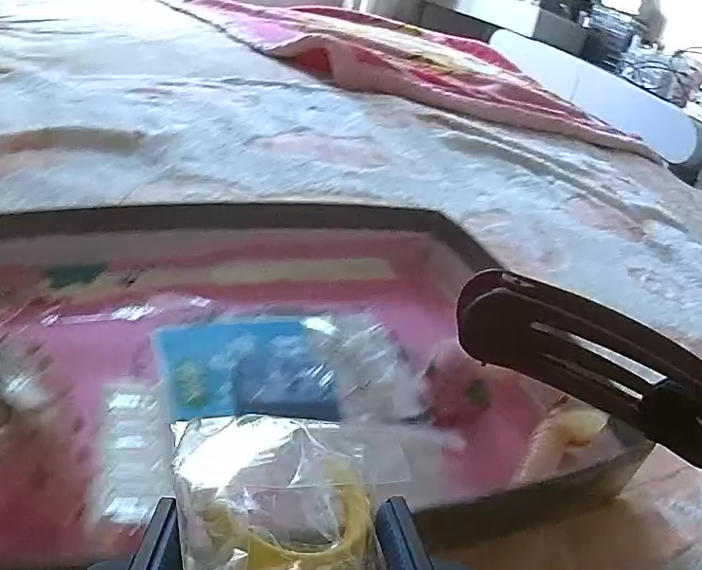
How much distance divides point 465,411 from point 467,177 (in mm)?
402

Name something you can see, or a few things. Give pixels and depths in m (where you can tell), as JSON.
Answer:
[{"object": "blue card", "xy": [244, 368]}, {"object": "dark tray", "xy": [204, 215], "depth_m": 0.340}, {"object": "hair clip", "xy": [563, 340], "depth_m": 0.172}]

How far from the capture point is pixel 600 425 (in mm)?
260

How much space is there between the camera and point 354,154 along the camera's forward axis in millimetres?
575

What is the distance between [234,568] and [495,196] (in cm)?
54.0

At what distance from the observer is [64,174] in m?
0.413

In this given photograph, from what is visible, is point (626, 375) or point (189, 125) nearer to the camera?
point (626, 375)

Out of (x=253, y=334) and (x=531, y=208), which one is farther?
(x=531, y=208)

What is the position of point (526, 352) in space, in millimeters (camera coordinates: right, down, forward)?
(55, 20, 176)

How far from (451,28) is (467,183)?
2.486m

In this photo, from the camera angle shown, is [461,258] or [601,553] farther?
[461,258]

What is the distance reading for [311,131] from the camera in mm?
604

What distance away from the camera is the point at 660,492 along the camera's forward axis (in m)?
0.264

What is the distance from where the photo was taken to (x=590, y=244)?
21.68 inches

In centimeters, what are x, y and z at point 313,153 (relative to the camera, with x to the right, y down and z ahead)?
(-3.4, -12.6, 55.0)

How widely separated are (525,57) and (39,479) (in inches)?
97.58

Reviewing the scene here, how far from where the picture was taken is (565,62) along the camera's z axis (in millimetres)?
2083

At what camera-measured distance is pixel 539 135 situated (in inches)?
35.88
